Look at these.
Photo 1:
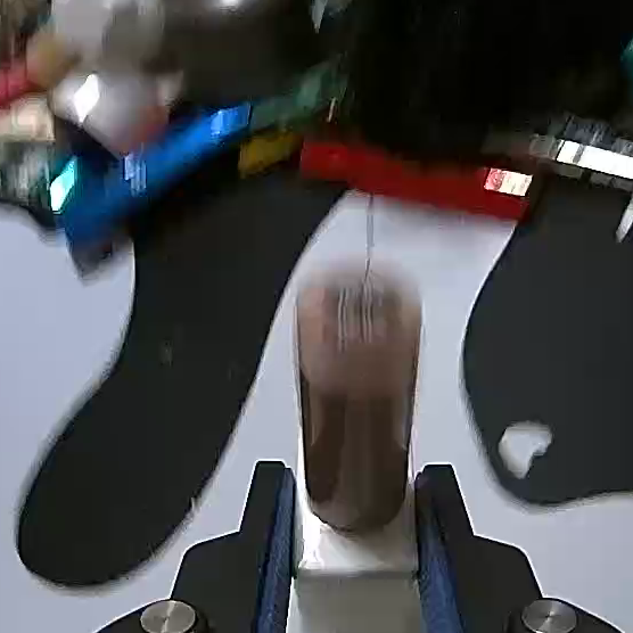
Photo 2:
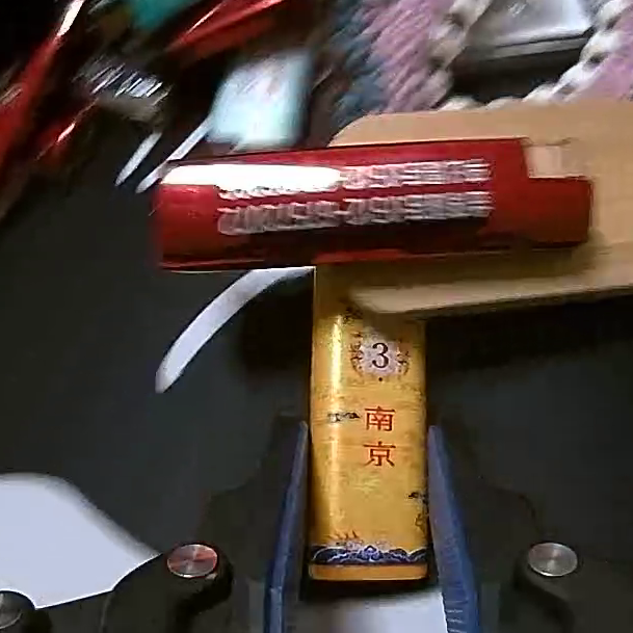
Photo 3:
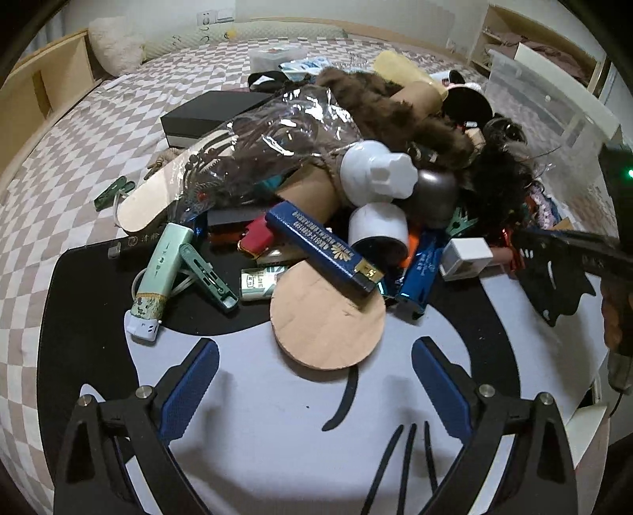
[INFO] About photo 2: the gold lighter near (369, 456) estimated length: 0.050 meters.
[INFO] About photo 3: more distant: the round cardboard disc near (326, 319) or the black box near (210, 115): The black box.
